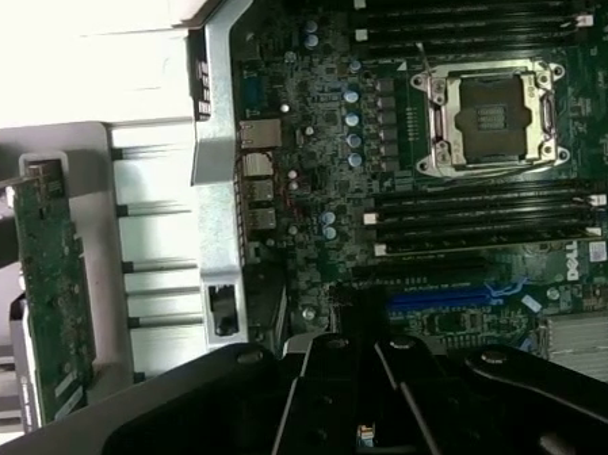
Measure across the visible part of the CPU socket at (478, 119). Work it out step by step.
Actual span ≈ 8.3 cm
Opposite edges: (429, 122), (554, 115)
Span in the image = sqrt((554 - 429)^2 + (122 - 115)^2) = 125 px
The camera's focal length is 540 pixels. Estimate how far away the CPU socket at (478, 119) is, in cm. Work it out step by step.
Distance = focal length * actual span / span in the image = 540 * 8.3 / 125 = 35.9 cm
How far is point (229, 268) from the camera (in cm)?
20.3
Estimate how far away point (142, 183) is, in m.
0.369
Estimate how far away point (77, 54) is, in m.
0.365
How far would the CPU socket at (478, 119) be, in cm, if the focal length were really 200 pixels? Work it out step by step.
Distance = focal length * actual span / span in the image = 200 * 8.3 / 125 = 13.3 cm
